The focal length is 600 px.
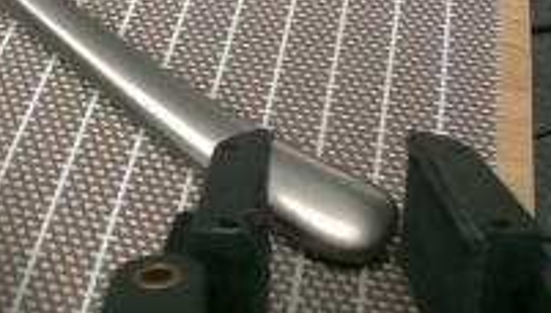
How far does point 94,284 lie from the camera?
115 millimetres

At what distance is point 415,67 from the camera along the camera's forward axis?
140mm

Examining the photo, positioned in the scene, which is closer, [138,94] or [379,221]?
[379,221]

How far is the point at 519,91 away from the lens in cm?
13.9

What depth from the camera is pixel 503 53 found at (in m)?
0.143

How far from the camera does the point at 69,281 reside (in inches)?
4.54

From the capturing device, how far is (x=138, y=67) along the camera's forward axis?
0.131 metres

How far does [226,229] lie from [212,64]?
7.5cm

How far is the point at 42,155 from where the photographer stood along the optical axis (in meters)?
0.127

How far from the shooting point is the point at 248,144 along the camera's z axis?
92 millimetres

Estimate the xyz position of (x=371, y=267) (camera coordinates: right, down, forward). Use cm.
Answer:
(1.7, 2.0, 10.8)

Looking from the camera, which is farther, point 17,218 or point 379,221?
point 17,218

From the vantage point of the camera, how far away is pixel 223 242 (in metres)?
0.070

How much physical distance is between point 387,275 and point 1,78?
0.095 meters

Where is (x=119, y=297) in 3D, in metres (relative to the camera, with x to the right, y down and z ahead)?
(-0.017, 0.015, 0.064)

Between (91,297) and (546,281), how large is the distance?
0.268ft

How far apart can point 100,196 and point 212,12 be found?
0.174ft

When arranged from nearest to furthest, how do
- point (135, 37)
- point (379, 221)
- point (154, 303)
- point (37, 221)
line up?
point (154, 303)
point (379, 221)
point (37, 221)
point (135, 37)

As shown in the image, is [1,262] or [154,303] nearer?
[154,303]

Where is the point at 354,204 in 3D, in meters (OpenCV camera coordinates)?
(0.013, 0.008, 0.098)

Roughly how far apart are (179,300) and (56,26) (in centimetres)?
9.5

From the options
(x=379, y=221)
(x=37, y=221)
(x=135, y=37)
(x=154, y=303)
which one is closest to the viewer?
(x=154, y=303)
